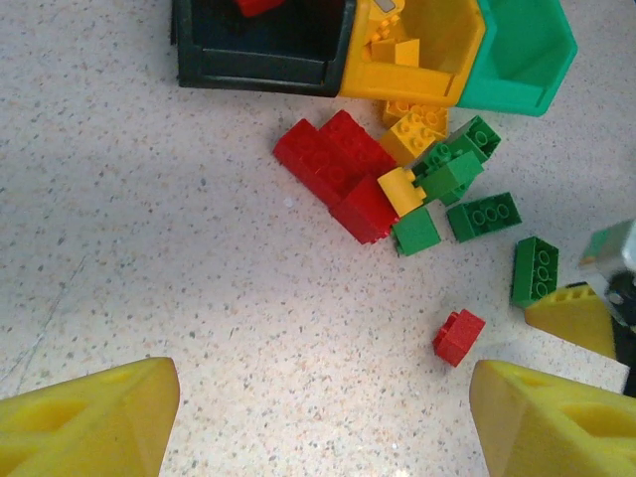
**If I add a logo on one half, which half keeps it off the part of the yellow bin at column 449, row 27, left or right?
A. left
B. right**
A

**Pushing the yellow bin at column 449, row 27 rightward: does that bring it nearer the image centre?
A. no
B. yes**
A

